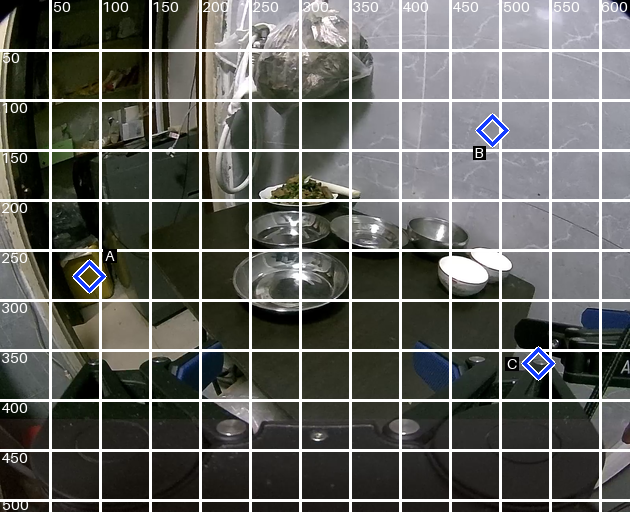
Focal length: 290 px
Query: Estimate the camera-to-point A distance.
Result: 1355 mm
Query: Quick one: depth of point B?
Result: 434 mm
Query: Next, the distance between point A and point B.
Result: 1941 mm
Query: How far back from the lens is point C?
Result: 80 mm
